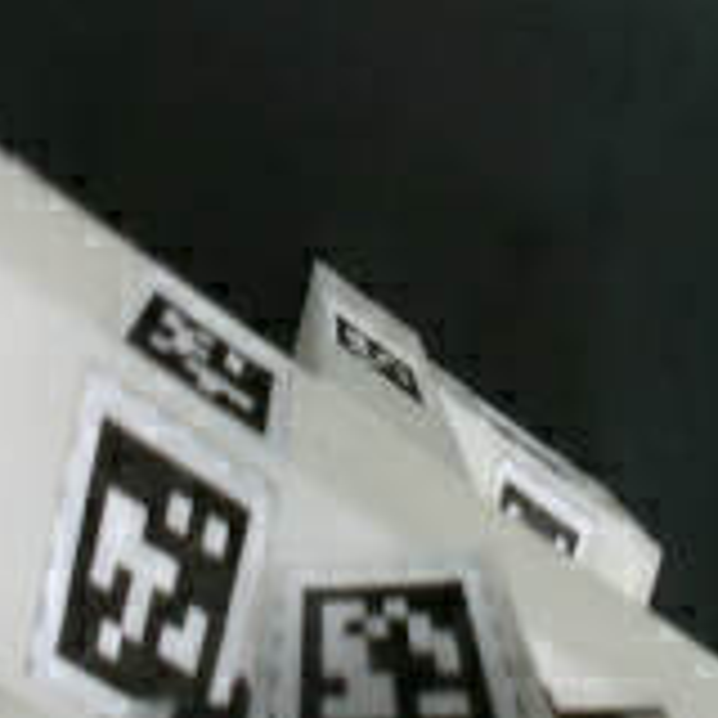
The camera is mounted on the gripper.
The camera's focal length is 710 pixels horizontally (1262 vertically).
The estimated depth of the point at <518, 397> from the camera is 199 mm.
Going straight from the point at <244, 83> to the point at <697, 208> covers 123 mm.
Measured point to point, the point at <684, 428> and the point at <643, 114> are 52 mm apart.
